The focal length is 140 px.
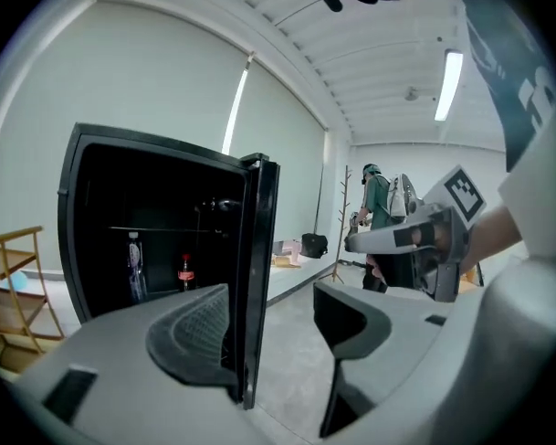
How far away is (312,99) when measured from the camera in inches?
63.00

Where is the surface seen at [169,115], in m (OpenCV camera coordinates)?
(-0.698, -0.693, 0.601)

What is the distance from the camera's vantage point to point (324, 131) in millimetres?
2213

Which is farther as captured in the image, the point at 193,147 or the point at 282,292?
the point at 282,292

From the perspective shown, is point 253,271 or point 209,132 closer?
point 253,271

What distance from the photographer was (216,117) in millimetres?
850

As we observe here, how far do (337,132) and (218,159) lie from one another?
2.748 m

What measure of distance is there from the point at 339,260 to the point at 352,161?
231.8 centimetres

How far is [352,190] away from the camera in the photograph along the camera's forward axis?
2808mm

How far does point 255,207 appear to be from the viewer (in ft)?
0.929

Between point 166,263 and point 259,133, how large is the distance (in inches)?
50.79

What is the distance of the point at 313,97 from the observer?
157.9cm

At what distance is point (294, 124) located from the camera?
5.079 ft

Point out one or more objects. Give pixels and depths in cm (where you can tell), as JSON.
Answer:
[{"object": "small soda bottle", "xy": [186, 273], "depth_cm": 42.2}, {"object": "clear bottle", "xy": [134, 262]}]

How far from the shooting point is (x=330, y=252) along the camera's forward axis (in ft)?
7.896

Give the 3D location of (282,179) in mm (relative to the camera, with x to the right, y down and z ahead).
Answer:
(54, -491, 1529)

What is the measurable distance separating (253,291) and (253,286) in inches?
0.48

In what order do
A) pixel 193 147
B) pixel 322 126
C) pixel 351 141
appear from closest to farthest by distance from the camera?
pixel 193 147 → pixel 322 126 → pixel 351 141
